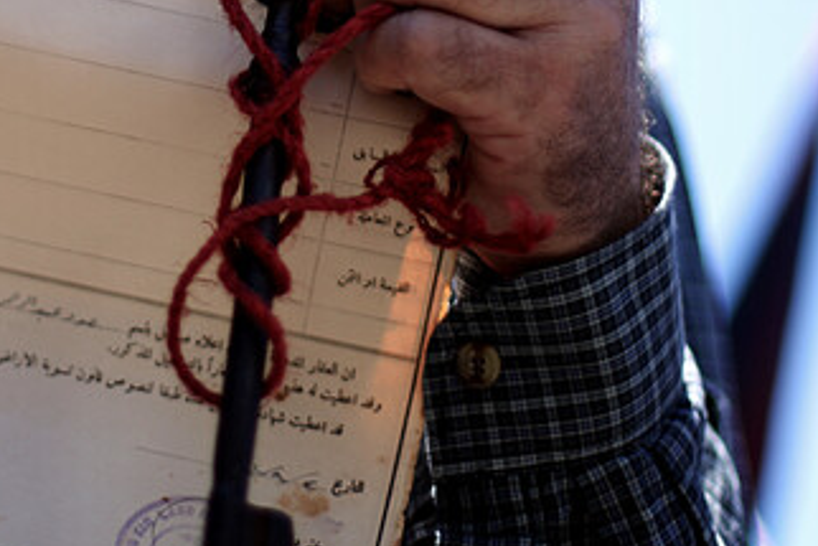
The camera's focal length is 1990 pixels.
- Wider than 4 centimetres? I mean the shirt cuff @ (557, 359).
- yes
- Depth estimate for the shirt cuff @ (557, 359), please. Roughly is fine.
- 53 centimetres
